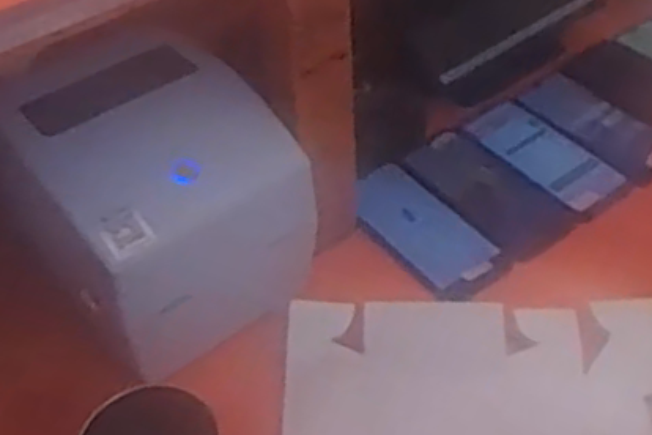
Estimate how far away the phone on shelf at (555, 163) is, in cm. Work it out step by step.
Edges: (485, 112), (607, 199)
Physical size ≈ 14.4 cm
Size in pixels = √((607 − 485)² + (199 − 112)²) = 150 px
Focal length ≈ 930 px
Depth = focal length × physical size / size in pixels = 930 × 14.4 / 150 = 89.3 cm
